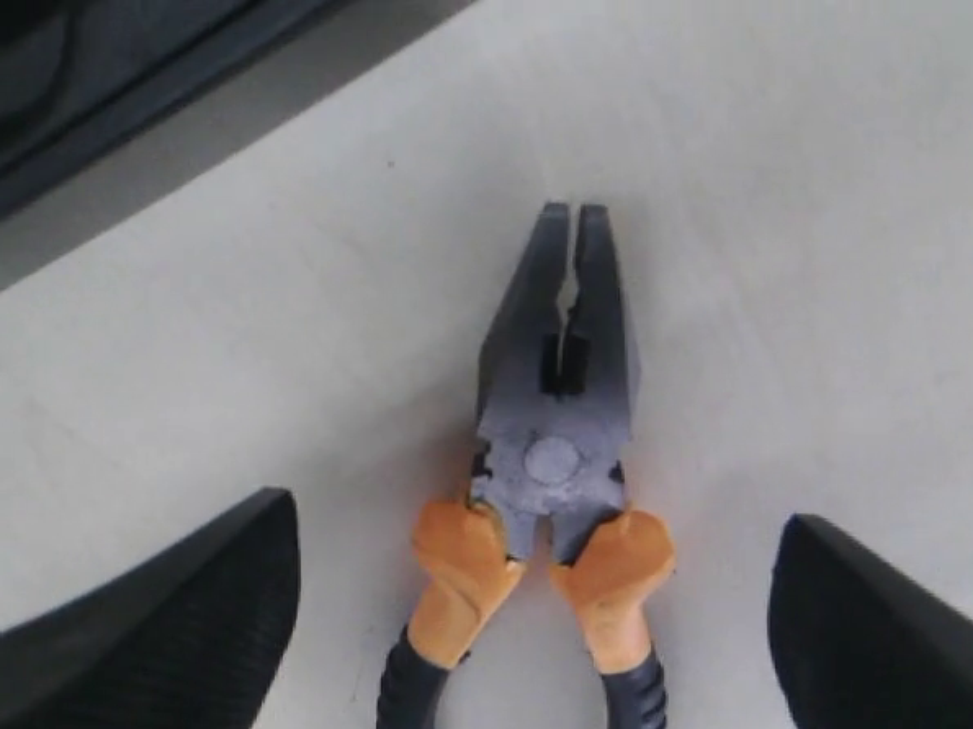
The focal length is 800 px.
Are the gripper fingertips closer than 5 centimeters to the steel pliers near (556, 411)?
yes
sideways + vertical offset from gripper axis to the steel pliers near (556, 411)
0.4 centimeters right, 2.1 centimeters up
